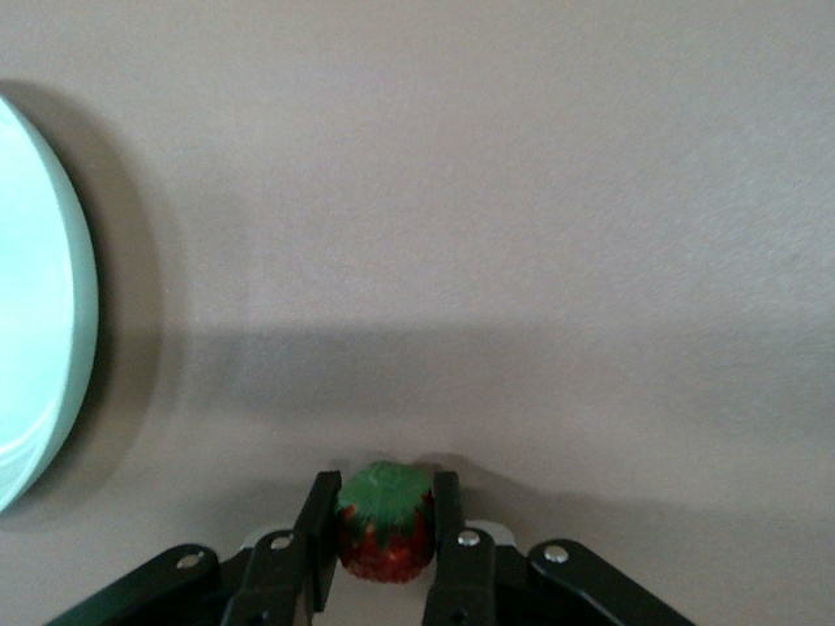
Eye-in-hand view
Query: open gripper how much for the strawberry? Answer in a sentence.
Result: From the image, the width of the strawberry is estimated at 2.5 centimeters.
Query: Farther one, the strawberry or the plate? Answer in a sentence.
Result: Depth comparison of the strawberry and the plate: the farther is the plate.
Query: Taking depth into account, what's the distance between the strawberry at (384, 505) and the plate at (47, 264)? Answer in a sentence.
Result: The strawberry at (384, 505) and the plate at (47, 264) sit about 16.4 centimeters from each other.
